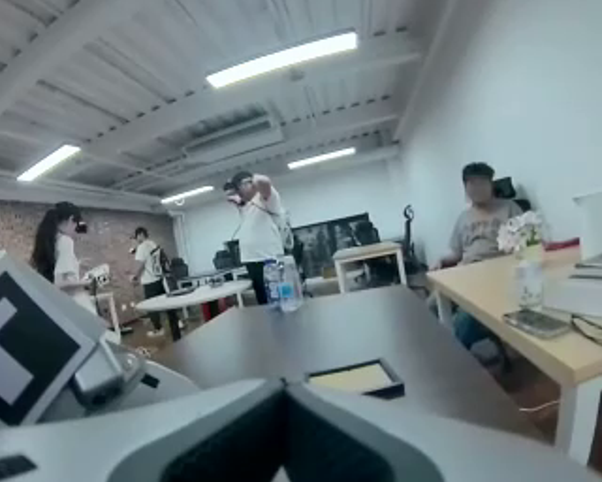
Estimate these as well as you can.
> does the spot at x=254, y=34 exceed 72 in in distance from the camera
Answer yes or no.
Yes.
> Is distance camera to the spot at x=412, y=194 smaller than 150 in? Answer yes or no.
No.
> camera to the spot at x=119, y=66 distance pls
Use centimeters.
It's roughly 219.8 cm from the lens.
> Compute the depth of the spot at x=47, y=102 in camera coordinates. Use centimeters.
The camera is 224.4 cm from the spot at x=47, y=102.
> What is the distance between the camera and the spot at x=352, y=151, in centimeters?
That's 478.7 cm.
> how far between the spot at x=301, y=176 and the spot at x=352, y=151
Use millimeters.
My estimate is 1018 mm.
